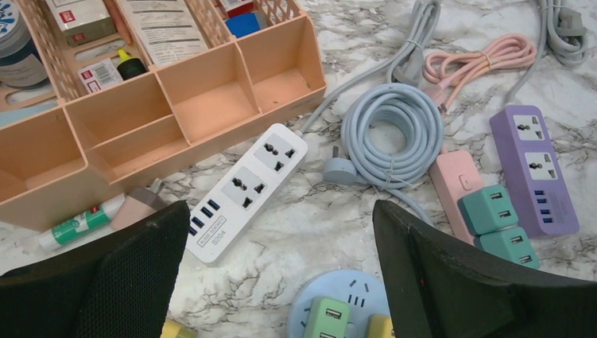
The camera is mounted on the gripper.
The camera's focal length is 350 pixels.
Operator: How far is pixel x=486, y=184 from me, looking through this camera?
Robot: roughly 41.0cm
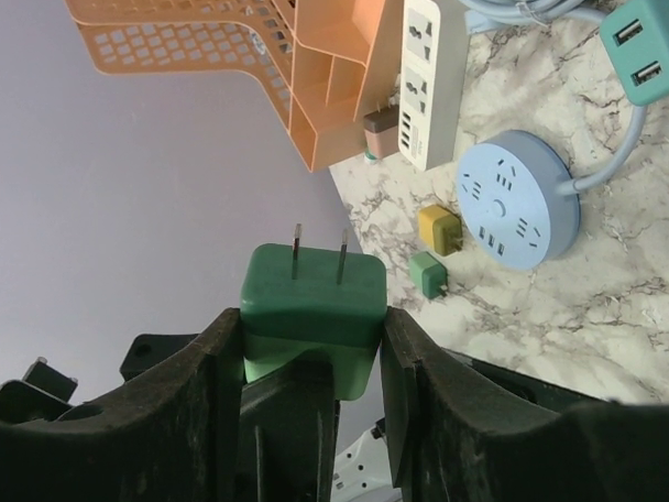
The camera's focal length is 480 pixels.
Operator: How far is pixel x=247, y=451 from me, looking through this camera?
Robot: roughly 16.3cm
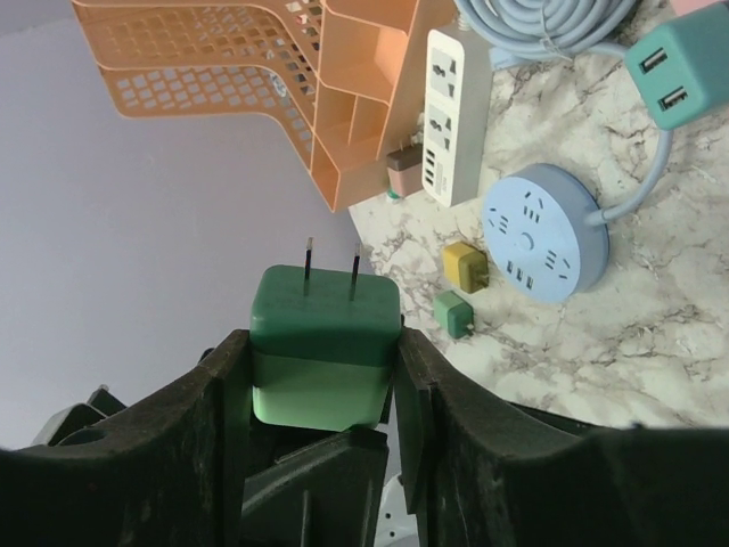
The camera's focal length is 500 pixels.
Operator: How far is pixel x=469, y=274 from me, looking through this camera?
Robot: roughly 51.0cm
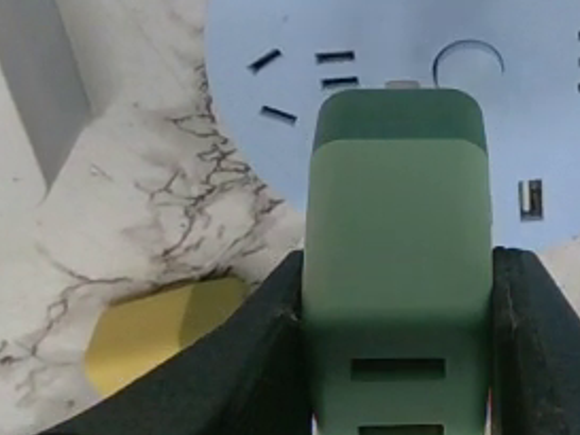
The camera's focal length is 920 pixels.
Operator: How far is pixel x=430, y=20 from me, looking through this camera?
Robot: roughly 17.8cm
